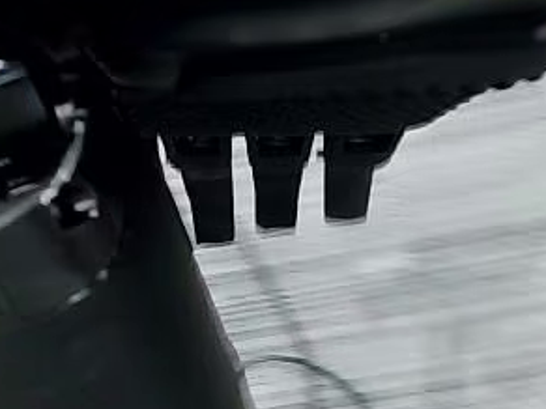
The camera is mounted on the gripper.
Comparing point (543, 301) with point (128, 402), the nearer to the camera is point (128, 402).
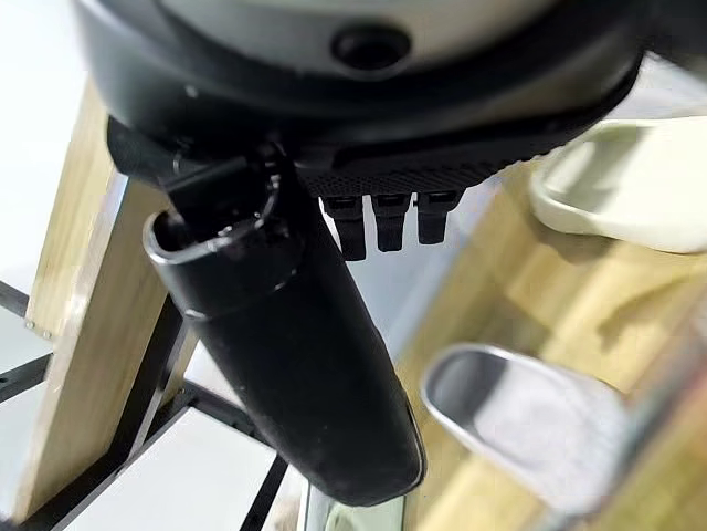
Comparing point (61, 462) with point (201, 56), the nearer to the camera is point (201, 56).
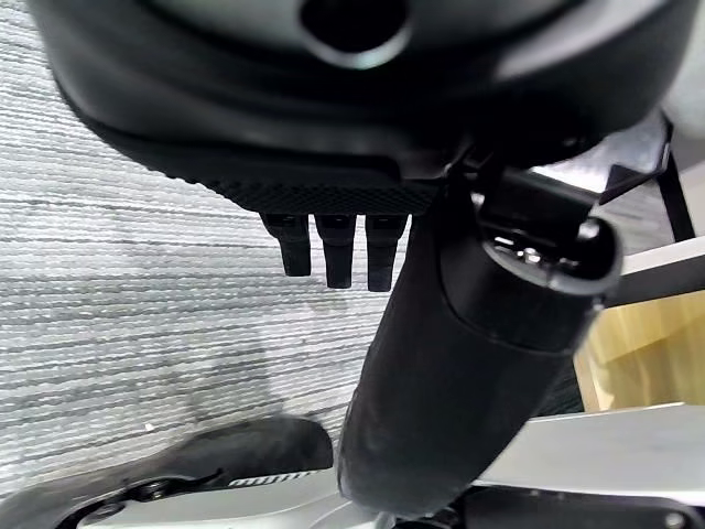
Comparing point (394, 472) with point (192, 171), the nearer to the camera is point (192, 171).
